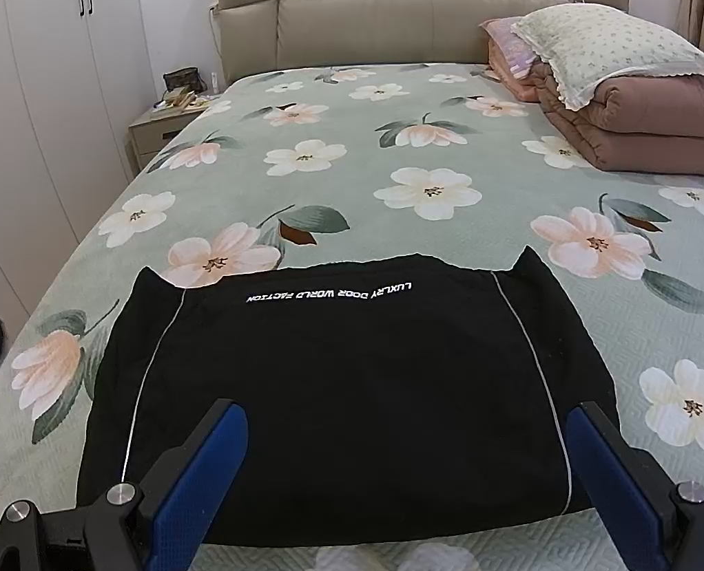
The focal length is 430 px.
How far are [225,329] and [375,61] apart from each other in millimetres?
1558

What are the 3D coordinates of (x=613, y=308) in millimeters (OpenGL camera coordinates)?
(350, -31, -491)

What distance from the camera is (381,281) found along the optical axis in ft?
1.409

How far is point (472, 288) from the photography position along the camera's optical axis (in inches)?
17.04

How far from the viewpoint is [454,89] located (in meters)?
1.296

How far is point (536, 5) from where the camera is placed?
1.379 metres

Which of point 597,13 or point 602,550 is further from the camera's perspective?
point 597,13

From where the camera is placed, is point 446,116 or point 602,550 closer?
point 602,550

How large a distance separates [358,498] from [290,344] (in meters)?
0.151

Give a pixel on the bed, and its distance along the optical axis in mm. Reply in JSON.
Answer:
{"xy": [432, 133], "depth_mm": 986}

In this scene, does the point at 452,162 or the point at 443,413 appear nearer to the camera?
the point at 443,413

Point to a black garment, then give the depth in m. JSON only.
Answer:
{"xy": [343, 395], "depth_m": 0.335}

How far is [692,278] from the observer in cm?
51.4

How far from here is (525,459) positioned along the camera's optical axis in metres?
0.292

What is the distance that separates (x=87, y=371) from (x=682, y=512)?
0.626 metres

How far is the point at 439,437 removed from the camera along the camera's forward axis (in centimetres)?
30.8

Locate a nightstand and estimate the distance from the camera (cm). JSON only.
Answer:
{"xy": [164, 126], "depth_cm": 169.3}

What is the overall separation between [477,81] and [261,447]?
146.7 centimetres

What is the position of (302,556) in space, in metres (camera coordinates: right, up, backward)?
(-0.051, -0.235, -0.312)

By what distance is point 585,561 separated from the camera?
267 millimetres
